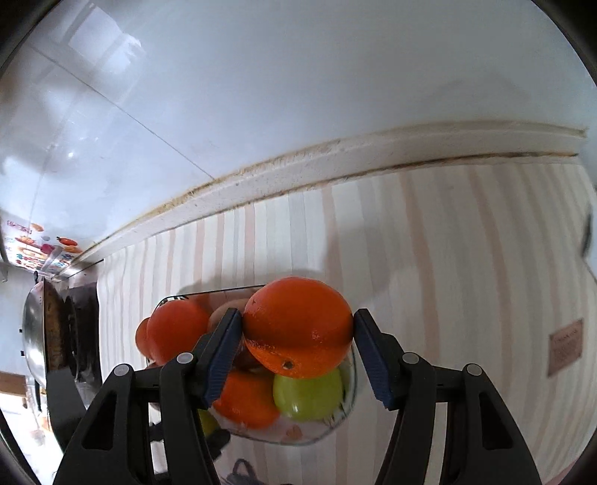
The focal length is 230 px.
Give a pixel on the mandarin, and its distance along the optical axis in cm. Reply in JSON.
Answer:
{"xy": [298, 326], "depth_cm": 9.5}

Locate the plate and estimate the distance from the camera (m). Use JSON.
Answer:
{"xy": [317, 432], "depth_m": 0.157}

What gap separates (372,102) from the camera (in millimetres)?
153

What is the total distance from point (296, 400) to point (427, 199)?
0.695 feet

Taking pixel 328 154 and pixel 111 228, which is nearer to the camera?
pixel 328 154

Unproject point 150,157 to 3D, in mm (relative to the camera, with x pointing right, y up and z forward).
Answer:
(-149, 98, 188)

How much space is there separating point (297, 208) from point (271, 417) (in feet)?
0.680

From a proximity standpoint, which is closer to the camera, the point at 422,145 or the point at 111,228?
the point at 422,145

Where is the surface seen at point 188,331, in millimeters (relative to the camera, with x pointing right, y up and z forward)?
(-97, -71, 184)

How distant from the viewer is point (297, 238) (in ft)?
0.784

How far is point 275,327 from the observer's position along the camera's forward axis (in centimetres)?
9.7

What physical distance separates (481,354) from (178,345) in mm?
275

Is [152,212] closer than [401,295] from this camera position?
No

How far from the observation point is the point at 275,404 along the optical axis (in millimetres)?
151

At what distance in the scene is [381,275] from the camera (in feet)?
0.652

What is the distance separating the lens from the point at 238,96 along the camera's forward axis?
142 mm

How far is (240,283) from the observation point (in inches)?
9.91

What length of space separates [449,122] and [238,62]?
0.193 meters

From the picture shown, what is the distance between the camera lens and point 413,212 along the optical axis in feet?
0.657
